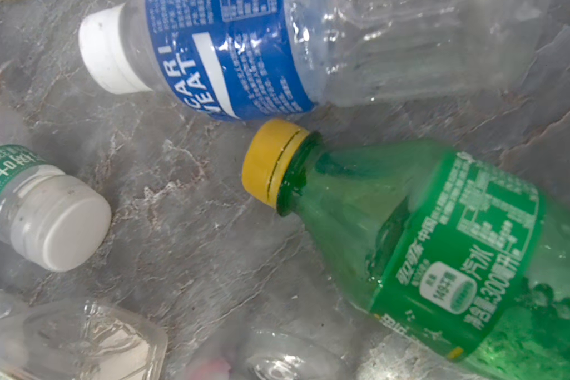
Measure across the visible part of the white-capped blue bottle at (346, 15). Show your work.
Actual span ≈ 15.8 cm
Edges: (90, 15), (544, 15)
Span in the image = 544 − 90 = 454 px
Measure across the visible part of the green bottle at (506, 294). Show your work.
Actual span ≈ 5.2 cm
Edges: (469, 369), (553, 201)
Span in the image = √((553 − 469)² + (369 − 201)²) = 188 px
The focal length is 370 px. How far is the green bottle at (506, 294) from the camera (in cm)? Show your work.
Depth = focal length × actual span ÷ span in the image = 370 × 5.2 ÷ 188 = 10.2 cm
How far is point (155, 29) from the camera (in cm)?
12.1
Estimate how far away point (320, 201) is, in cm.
12.9
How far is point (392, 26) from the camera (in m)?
0.110
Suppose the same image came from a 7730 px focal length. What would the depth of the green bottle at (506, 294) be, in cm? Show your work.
Depth = focal length × actual span ÷ span in the image = 7730 × 5.2 ÷ 188 = 213.8 cm
